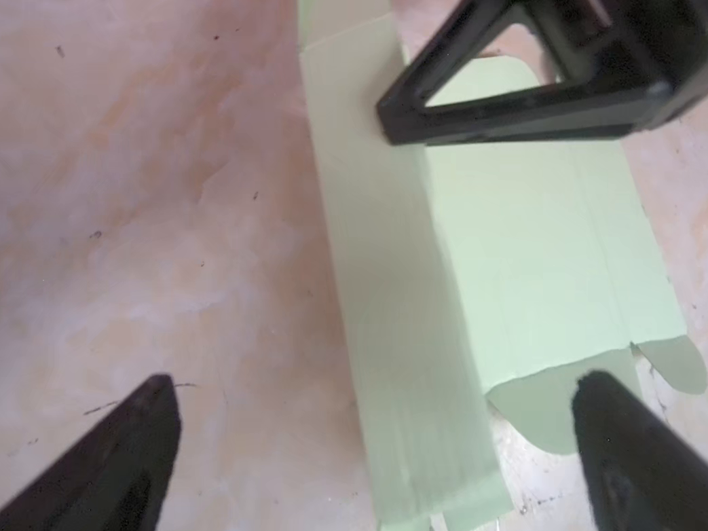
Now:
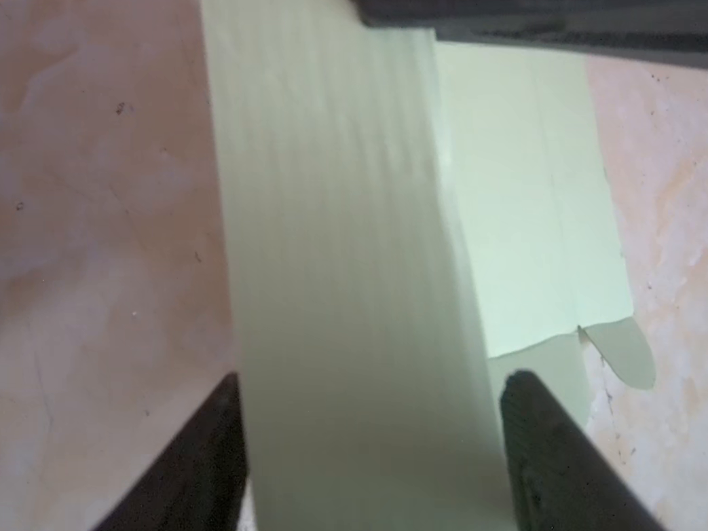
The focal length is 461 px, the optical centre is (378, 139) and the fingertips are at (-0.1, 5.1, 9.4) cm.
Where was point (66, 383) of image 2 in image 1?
[234, 379]
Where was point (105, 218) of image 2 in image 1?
[251, 269]
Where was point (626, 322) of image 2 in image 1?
[680, 340]
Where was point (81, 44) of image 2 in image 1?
[231, 157]
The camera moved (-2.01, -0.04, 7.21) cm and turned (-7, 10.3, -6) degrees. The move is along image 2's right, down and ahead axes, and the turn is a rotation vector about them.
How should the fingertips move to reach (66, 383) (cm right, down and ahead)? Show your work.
Same point in image 1: (234, 379)
Lens distortion: small, but non-square pixels can throw off triangulation
Estimated depth ≈ 14.6 cm
Right of the camera ≈ -10.0 cm
Down from the camera ≈ 7.2 cm
From the fingertips = (right, down, depth) − fingertips = (-10.0, 7.2, 14.6) − (-0.1, 5.1, 9.4) = (-9.9, 2.1, 5.2) cm
Would the fingertips close on that exact spot? no
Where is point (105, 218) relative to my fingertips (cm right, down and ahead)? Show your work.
Same point in image 1: (251, 269)
Lens distortion: small
With the camera's turn undone = (251, 269) rotated by (7, -10.3, 6) degrees = (150, 198)
Disparity in x = 150 − 105 = 45 px
Pixels from centre = 150 − 378 = -228 px
Depth = (focal length × move right − pixels from centre × move ahead) / disparity = (461 × (-2.01) − (-228) × 7.21) / 45 = (-926.61 − (-1643.88)) / 45 = 717.27 / 45 = 15.9 cm
Right of the camera ≈ -9.5 cm
Down from the camera ≈ 2.5 cm
From the fingertips = (right, down, depth) − fingertips = (-9.5, 2.5, 15.9) − (-0.1, 5.1, 9.4) = (-9.4, -2.6, 6.5) cm
Would the fingertips close on that exact spot? no
